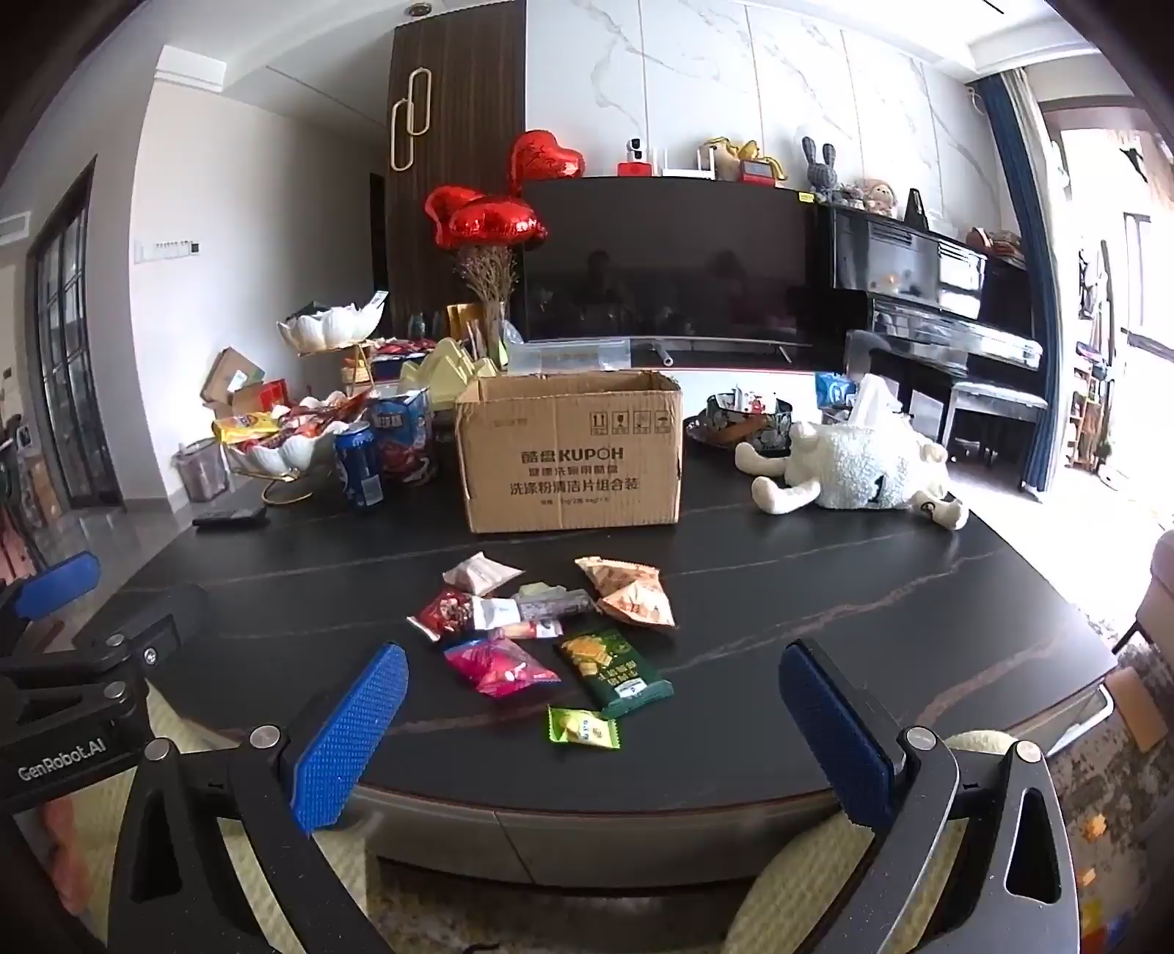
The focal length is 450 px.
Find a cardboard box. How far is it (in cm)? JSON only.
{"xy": [560, 452], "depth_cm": 45.7}
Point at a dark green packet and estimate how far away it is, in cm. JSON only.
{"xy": [613, 671], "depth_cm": 30.6}
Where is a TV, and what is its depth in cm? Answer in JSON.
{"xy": [654, 256], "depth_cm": 163.7}
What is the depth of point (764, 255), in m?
1.602
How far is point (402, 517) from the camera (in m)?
0.546
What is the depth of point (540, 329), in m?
1.796
